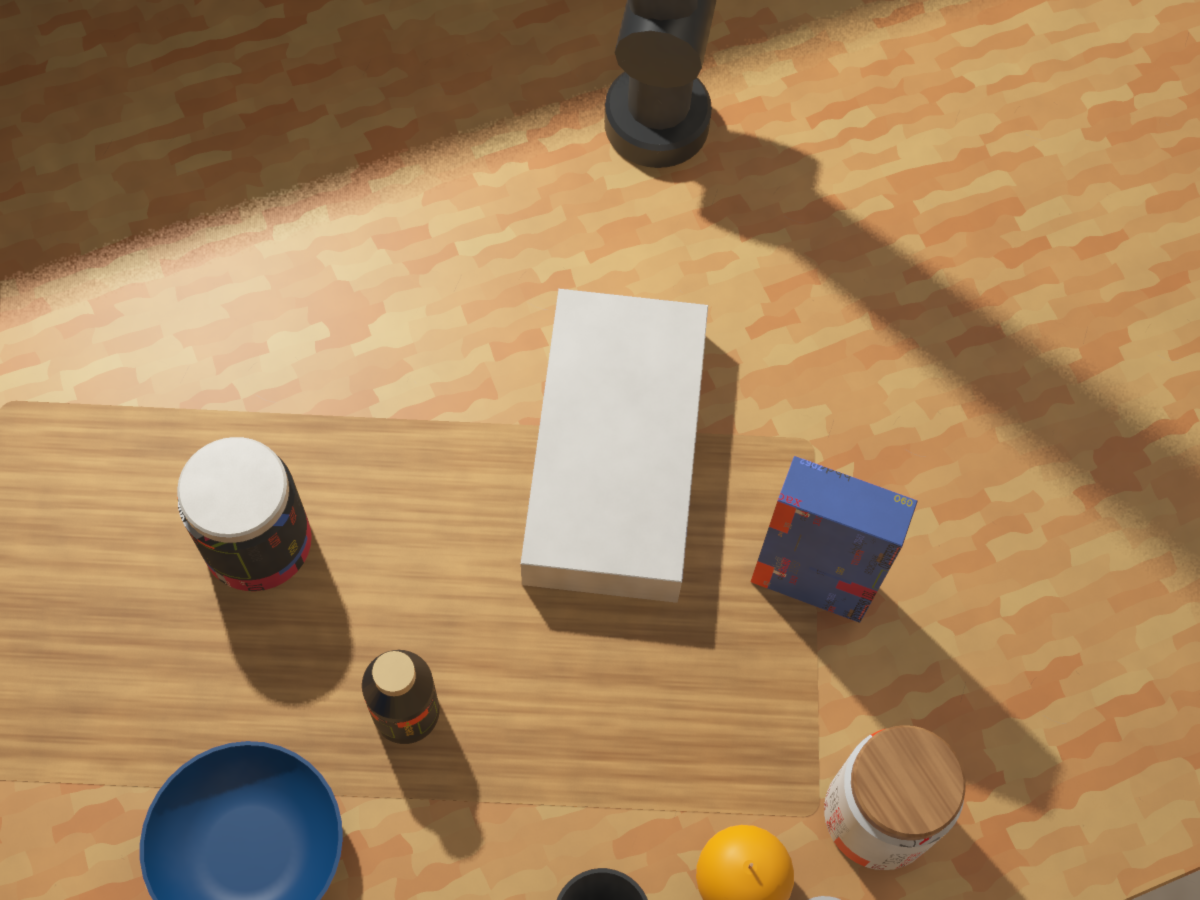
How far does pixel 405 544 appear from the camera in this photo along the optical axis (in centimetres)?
134.4

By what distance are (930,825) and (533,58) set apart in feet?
2.625

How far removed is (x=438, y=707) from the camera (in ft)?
4.186

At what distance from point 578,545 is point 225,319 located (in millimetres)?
383

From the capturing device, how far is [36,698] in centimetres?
128.4

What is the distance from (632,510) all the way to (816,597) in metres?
0.163

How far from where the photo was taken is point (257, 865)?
1233mm

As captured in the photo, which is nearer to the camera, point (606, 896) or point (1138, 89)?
point (606, 896)

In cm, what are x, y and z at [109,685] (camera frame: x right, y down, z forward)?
(-38.5, 18.5, 128.9)

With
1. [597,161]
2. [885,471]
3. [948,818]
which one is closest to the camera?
[948,818]

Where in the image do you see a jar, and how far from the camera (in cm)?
(895, 797), 115.0 cm

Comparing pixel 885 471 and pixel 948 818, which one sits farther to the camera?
pixel 885 471

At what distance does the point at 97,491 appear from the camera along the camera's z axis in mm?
1355

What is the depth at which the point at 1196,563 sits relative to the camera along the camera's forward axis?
1.356 meters

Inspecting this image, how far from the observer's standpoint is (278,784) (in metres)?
1.251

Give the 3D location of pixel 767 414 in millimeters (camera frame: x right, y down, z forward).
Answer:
(143, -30, 1400)

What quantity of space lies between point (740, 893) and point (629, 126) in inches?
26.75

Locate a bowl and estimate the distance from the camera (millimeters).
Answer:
[242,828], 1244 millimeters

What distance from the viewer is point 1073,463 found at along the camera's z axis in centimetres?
139.0
